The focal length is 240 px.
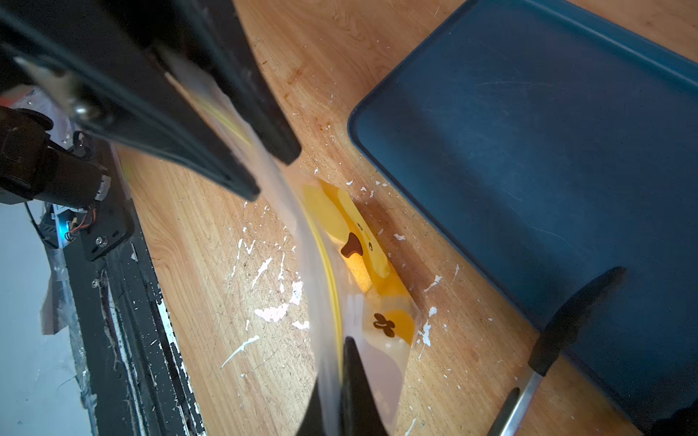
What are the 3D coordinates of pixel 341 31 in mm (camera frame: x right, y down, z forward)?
(1, -238, 344)

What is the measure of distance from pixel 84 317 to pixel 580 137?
599 millimetres

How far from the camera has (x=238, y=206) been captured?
306 mm

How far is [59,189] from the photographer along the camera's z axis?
11.78 inches

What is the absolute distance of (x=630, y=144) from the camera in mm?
228

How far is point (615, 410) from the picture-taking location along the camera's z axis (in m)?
0.189

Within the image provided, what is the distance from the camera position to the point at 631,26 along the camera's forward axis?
0.852ft

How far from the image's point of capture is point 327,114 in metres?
0.314

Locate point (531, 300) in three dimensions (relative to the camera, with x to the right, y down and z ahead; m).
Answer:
(0.168, 0.072, 0.216)

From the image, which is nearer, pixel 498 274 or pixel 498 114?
pixel 498 274

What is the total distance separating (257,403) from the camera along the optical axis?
244 mm

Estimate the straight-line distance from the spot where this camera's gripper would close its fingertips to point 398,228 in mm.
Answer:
178

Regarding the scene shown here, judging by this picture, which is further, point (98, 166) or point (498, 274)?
point (98, 166)

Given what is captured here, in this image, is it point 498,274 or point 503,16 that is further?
point 503,16

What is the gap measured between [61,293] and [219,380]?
266 millimetres

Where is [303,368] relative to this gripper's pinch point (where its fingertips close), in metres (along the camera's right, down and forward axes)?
(-0.038, 0.094, 0.148)

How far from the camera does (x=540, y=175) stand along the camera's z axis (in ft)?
0.781

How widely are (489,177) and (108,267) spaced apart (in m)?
0.479

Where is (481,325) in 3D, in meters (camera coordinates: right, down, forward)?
(0.128, 0.095, 0.222)

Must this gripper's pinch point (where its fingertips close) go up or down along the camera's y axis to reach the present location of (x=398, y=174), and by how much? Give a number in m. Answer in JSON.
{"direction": "up", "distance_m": 0.090}

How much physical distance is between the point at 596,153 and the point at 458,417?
0.850 feet

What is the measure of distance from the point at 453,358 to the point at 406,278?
0.246 ft

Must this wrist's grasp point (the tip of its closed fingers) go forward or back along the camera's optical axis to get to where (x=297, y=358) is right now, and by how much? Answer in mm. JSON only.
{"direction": "forward", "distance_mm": 152}

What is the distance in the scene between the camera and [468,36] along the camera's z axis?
0.965 feet

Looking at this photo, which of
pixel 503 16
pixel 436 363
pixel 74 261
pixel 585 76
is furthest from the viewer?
pixel 74 261

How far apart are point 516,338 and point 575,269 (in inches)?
2.99

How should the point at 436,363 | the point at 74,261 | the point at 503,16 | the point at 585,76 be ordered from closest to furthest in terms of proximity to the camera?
1. the point at 436,363
2. the point at 585,76
3. the point at 503,16
4. the point at 74,261
